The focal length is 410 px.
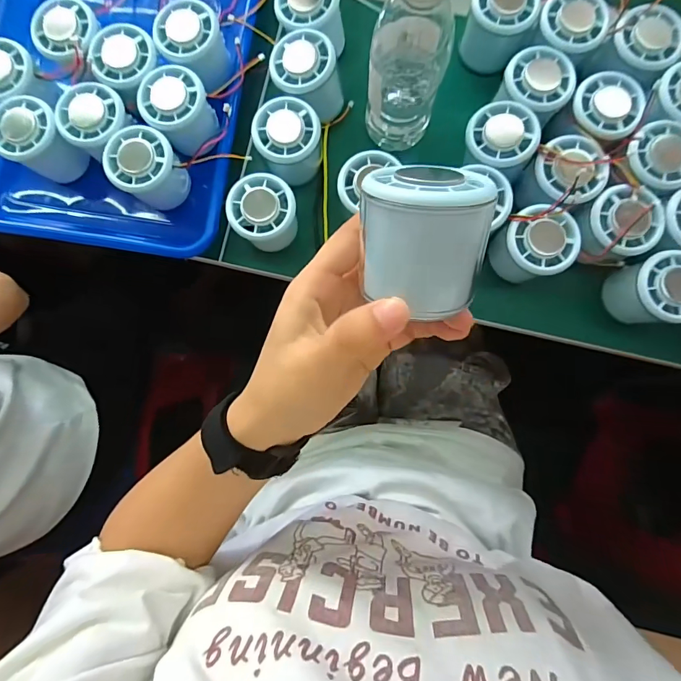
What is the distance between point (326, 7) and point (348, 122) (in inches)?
3.64

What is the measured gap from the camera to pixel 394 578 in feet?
0.931

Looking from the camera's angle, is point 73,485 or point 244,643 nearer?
point 244,643

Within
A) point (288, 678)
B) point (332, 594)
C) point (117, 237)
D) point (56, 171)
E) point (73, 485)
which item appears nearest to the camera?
point (288, 678)

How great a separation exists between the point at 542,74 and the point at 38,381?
62.2 centimetres

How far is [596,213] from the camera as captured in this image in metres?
0.324

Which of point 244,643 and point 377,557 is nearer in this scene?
point 244,643

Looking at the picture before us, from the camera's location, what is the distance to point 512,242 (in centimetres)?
32.5

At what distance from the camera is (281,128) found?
0.327 meters

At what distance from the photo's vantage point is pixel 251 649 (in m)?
0.231

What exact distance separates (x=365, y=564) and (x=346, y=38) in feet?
1.515

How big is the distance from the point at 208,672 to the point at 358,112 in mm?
430

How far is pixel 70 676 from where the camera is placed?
0.223 meters

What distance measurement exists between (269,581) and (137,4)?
0.534m

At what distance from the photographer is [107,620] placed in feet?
0.815

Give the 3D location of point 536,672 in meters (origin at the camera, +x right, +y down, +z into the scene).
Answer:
(0.098, 0.164, 0.218)

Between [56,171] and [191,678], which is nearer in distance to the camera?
[191,678]

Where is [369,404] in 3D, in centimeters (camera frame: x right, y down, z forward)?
(4.2, 8.8, 59.3)

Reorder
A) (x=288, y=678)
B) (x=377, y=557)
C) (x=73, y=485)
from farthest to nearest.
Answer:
(x=73, y=485) → (x=377, y=557) → (x=288, y=678)

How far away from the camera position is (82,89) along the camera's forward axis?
0.322 meters

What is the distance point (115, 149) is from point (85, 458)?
380mm

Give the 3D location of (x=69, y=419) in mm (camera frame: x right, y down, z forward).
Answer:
(-326, 92, 496)

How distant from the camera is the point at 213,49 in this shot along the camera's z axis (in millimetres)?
332
